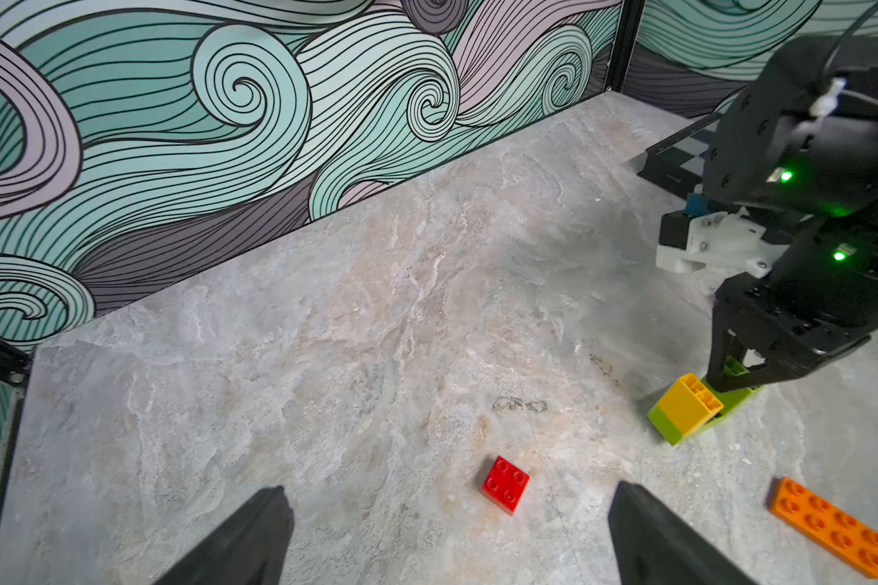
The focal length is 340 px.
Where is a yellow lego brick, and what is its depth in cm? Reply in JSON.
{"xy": [686, 406], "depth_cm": 28.4}
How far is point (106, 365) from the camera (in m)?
0.430
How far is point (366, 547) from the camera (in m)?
0.292
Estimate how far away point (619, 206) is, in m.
0.531
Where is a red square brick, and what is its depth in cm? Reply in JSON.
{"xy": [505, 483], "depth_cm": 29.3}
